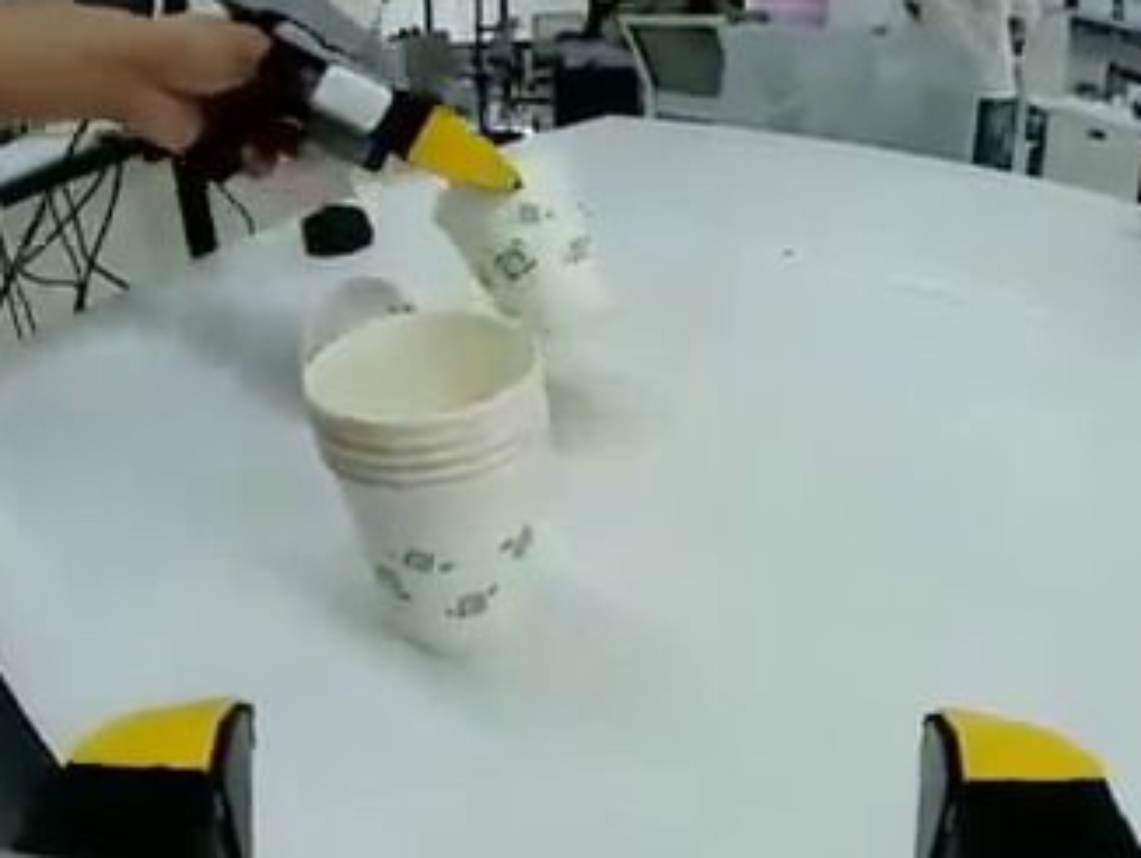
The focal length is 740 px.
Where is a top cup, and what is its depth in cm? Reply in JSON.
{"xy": [526, 239], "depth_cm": 31.7}
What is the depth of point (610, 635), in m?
0.228
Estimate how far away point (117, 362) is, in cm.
39.0
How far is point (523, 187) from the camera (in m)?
0.312
